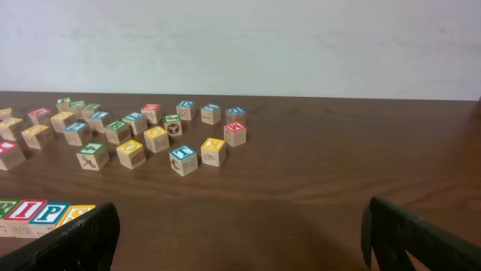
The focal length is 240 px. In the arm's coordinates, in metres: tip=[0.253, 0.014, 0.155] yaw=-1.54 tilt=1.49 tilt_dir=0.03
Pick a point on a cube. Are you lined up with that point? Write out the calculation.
Cube: at (183, 155)
Spot straight below the gripper: below the picture
Offset right in the picture ≈ -0.082 m
Offset up in the picture ≈ 0.226 m
Picture right, in the arm's axes = (cos(yaw), sin(yaw)) = (cos(-1.54), sin(-1.54)) = (0.031, -1.000)
Picture up, in the arm's axes = (-sin(yaw), cos(yaw)) = (1.000, 0.031)
Move = offset right * picture right + offset up * picture up = -0.082 * (0.031, -1.000) + 0.226 * (1.000, 0.031) = (0.223, 0.089) m
New position = tip + move = (0.253, 0.014) + (0.223, 0.089) = (0.476, 0.103) m
Distance to move = sqrt(0.223^2 + 0.089^2) = 0.240 m
Lined up (within 0.02 m)? 0.240 >= 0.02, so no
